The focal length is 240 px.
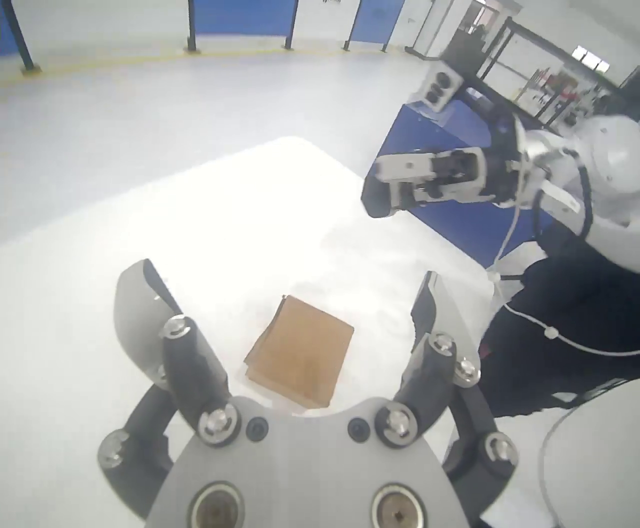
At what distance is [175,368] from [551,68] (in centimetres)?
635.1

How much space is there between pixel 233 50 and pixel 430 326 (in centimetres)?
380.4

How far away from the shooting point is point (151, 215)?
370 mm

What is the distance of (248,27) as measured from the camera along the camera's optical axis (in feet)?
8.648

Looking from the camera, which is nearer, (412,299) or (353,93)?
(412,299)

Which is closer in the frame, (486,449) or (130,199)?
(486,449)

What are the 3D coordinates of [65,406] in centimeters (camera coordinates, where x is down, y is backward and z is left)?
(14.4, -21.9, 24.8)

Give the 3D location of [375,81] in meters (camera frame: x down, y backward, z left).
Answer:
(-2.632, -3.341, -0.928)

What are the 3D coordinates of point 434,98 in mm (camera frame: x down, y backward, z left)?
(-182, -254, -137)

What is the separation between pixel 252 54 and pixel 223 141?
1980mm

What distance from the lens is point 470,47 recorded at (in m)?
0.194

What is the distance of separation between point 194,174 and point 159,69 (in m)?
2.608

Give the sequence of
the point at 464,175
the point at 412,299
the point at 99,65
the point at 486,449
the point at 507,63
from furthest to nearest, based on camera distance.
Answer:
1. the point at 507,63
2. the point at 99,65
3. the point at 412,299
4. the point at 464,175
5. the point at 486,449

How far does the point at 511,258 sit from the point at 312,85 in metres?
2.651

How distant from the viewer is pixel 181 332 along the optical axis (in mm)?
75

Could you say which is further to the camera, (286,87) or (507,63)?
(507,63)

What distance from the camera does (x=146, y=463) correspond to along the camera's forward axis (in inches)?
2.42

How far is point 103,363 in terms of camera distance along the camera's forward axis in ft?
0.819

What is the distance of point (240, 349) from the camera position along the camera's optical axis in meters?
0.294

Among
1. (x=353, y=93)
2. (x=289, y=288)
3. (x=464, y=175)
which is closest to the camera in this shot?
(x=464, y=175)

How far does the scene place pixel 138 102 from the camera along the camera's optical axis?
1732 mm

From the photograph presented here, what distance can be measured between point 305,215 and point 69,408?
41.0 cm

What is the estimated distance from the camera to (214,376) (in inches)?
2.75
